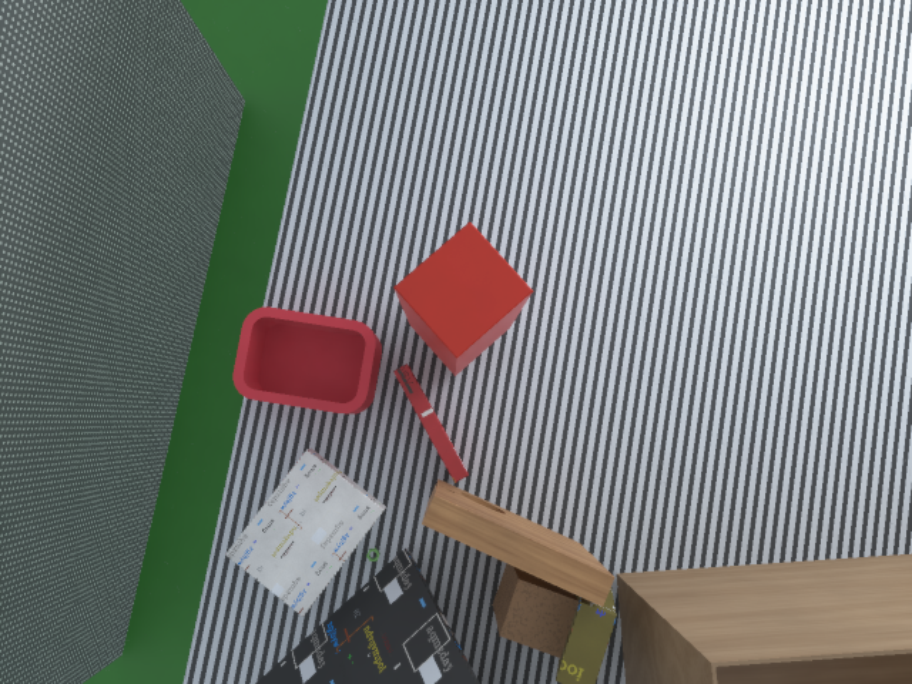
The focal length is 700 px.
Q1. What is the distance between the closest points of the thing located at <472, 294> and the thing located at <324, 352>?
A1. 2.9 cm

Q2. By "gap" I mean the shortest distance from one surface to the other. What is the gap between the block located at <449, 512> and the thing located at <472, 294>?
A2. 8.8 cm

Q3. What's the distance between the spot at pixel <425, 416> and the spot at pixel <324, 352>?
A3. 10.7 cm

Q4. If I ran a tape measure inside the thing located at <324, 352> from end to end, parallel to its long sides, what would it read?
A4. 9.1 cm

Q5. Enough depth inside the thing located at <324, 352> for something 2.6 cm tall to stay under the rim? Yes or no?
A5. Yes

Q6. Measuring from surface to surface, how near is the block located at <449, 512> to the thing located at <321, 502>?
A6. 3.5 cm

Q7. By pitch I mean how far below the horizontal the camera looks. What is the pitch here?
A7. 84 deg

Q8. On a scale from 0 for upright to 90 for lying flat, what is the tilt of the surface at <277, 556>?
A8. 90 deg

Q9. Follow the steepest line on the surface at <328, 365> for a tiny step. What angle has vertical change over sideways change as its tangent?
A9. 0 deg

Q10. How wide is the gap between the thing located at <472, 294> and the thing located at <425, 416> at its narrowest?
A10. 2.4 cm

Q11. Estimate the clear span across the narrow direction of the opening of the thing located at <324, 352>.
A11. 5.8 cm

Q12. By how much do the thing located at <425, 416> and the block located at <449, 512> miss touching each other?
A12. 0.5 cm

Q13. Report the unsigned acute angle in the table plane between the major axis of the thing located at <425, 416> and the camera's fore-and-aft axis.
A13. 32 deg

